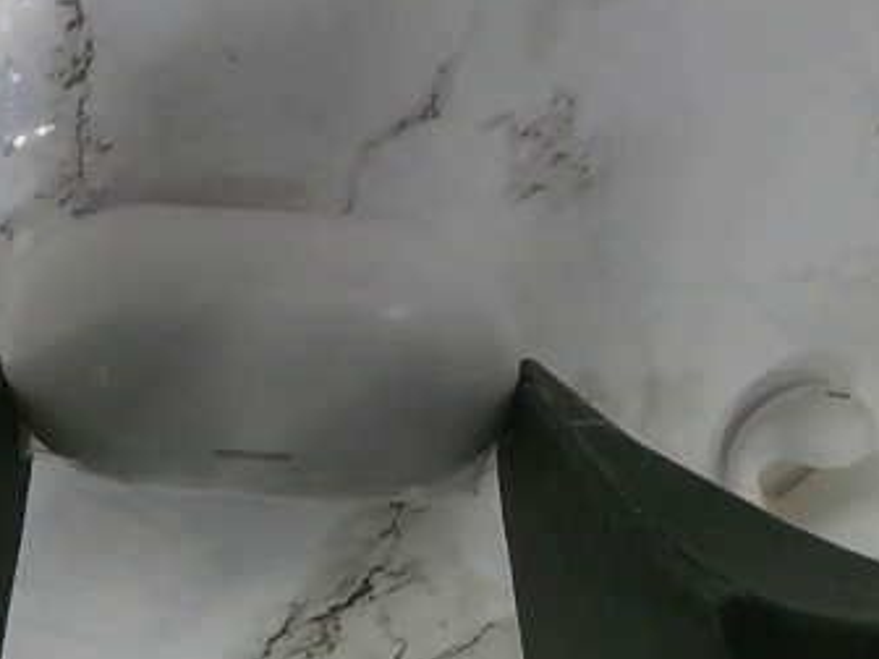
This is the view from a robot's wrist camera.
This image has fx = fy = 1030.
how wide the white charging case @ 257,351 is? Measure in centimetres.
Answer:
About 3.5 centimetres.
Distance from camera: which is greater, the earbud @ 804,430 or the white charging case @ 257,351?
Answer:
The earbud.
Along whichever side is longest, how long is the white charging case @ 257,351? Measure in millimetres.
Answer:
About 63 millimetres.
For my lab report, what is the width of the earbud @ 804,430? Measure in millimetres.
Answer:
About 12 millimetres.
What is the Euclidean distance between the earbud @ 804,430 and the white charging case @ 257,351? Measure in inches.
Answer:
About 3.3 inches.
